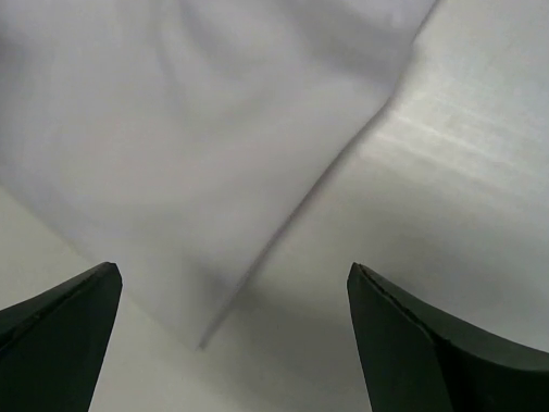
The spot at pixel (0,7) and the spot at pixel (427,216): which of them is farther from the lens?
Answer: The spot at pixel (0,7).
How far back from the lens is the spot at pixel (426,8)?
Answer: Around 19.0 cm.
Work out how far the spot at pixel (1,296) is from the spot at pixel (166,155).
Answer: Around 15.8 cm.
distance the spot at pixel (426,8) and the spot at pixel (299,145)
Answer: Around 7.9 cm.
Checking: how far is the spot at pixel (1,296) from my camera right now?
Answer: Around 27.2 cm.
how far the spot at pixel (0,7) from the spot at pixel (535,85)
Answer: Around 29.2 cm.
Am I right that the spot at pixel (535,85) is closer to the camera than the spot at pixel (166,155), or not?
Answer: Yes.
